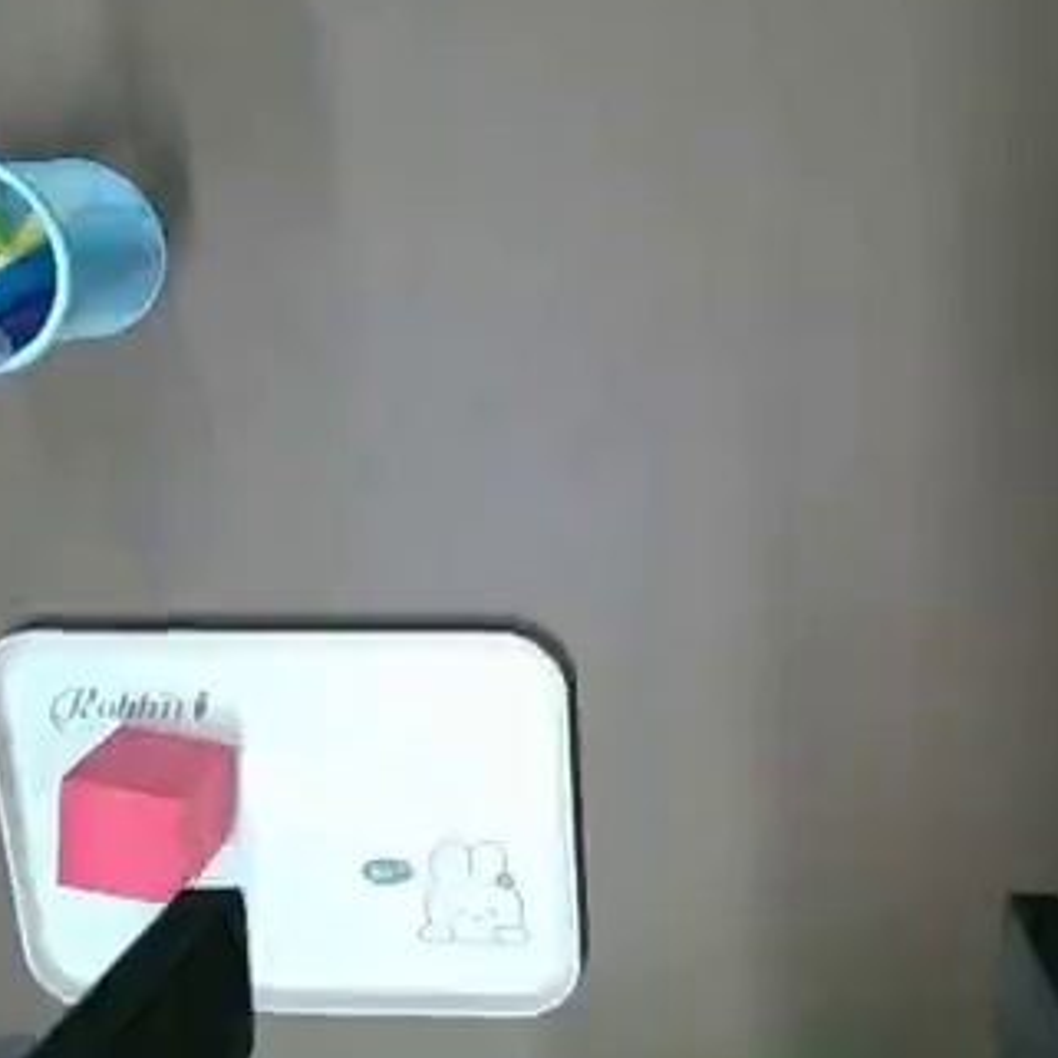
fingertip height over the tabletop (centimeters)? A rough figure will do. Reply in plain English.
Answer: I'd estimate 46 centimeters.
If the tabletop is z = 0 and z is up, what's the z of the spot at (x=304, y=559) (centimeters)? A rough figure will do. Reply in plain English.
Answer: It's 0 centimeters up.
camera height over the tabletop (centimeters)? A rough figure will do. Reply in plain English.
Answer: It's 60 centimeters up.
